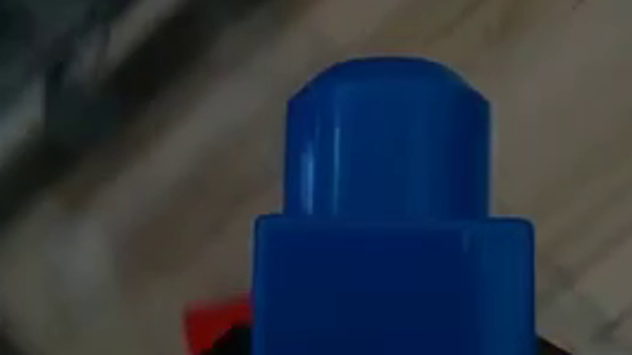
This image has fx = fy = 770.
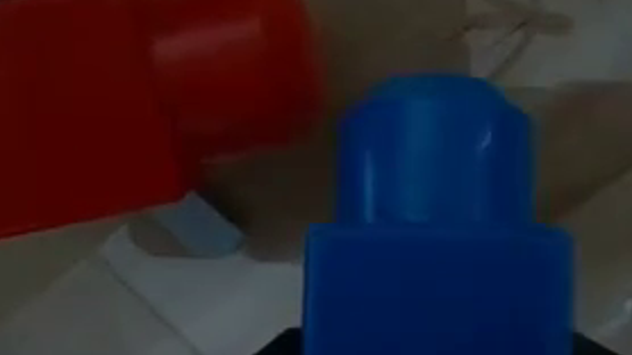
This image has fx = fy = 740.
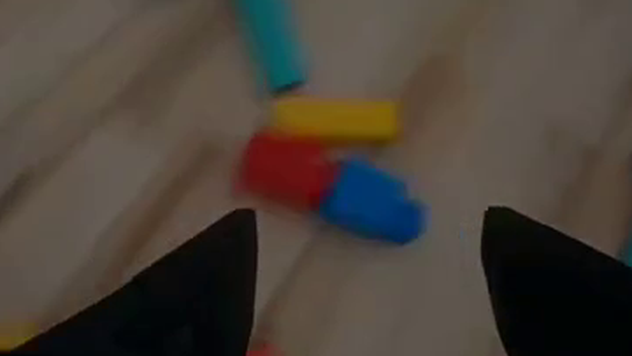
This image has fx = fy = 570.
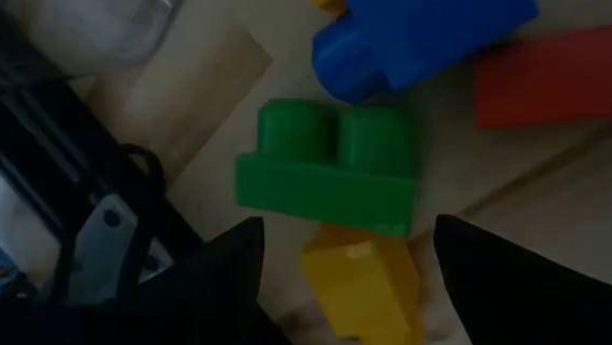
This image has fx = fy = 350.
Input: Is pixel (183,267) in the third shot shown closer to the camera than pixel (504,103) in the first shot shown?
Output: yes
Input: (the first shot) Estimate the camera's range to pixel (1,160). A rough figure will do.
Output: 36 centimetres
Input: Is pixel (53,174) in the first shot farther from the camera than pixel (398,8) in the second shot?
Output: yes
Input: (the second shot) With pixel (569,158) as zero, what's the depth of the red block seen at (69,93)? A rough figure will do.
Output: -3 centimetres
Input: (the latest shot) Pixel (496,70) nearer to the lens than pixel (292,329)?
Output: yes
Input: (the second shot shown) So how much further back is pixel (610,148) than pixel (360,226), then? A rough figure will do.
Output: 4 centimetres
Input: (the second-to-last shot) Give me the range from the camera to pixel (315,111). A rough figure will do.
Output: 33 centimetres
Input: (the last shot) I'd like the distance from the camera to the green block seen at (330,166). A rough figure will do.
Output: 12 centimetres
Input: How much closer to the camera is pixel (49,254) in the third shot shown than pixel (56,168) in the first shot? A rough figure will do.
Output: 6 centimetres
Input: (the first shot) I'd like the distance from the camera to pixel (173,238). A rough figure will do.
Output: 34 centimetres
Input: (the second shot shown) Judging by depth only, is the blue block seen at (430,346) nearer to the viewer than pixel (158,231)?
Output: yes
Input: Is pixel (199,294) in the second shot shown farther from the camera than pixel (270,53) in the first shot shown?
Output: no
